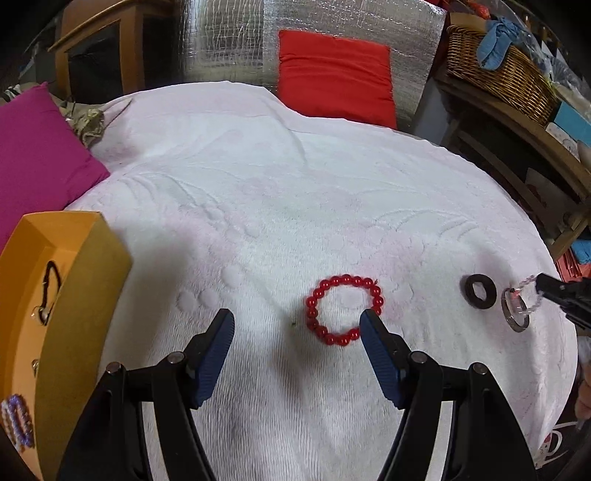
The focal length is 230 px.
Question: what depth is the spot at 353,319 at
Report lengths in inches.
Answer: 6.6 inches or so.

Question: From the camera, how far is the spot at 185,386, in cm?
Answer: Roughly 6.2 centimetres.

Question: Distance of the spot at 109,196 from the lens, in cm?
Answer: Close to 23.0 centimetres.

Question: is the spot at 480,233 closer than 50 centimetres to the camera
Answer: yes

